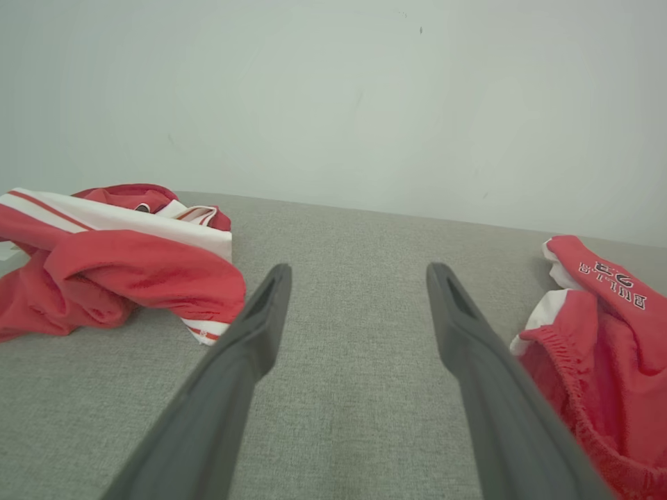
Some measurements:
Looking through the camera, point (618, 243) is about 47.3 centimetres away.
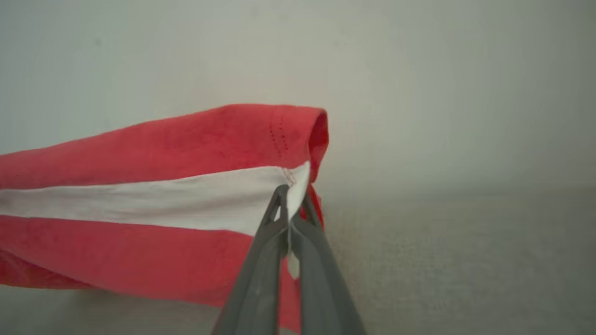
Looking through the camera, point (412, 110) is about 31.7 centimetres away.
